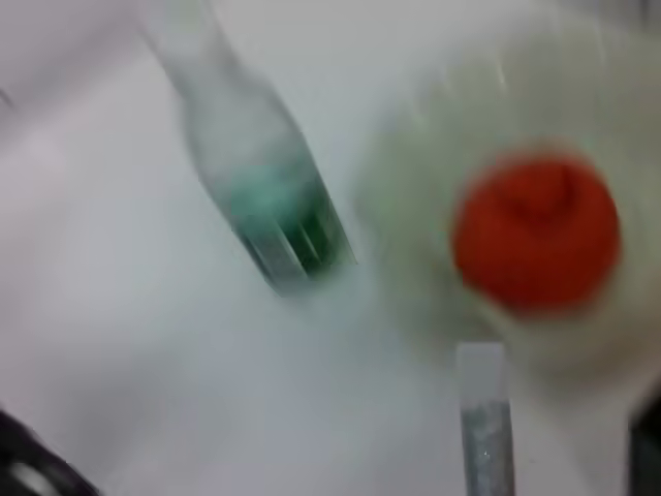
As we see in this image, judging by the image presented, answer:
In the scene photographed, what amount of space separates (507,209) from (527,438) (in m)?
0.105

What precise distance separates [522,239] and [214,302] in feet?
0.615

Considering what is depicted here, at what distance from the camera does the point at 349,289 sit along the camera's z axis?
0.357 m

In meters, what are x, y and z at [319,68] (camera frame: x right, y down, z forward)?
(-0.013, -0.133, 0.462)

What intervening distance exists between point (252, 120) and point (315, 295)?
0.117m

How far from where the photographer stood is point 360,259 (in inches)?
14.38

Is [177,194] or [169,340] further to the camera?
[177,194]

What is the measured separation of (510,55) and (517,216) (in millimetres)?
136

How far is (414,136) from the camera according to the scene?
14.63 inches

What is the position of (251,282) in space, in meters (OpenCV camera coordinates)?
(-0.052, 0.020, 0.380)

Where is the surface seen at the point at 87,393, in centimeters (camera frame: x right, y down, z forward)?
(-14.6, 8.4, 36.7)

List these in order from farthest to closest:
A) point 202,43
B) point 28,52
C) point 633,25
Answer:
point 28,52 → point 633,25 → point 202,43

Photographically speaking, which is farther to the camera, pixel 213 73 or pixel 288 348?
pixel 288 348

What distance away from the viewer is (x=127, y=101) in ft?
1.672

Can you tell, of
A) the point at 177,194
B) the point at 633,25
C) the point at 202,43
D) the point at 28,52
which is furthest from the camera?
the point at 28,52

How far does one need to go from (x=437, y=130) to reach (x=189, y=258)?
6.97 inches

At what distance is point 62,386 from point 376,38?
30.5 centimetres

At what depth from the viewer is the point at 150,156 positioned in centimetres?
46.9

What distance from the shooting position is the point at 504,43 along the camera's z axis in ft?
1.251

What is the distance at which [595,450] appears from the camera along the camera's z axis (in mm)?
276

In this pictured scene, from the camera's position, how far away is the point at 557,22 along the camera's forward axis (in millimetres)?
374

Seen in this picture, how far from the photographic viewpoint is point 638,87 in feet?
1.149

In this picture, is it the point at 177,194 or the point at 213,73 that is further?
the point at 177,194
